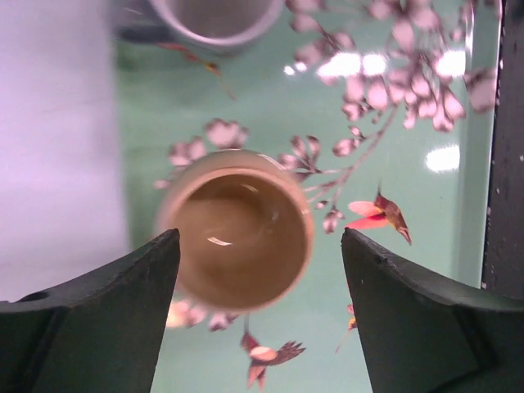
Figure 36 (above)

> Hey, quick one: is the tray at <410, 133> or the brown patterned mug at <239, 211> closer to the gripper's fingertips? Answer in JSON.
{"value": "brown patterned mug"}
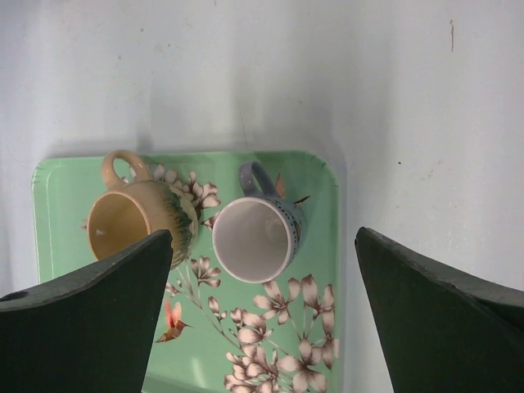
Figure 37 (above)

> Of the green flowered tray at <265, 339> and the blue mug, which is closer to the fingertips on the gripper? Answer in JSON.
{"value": "blue mug"}
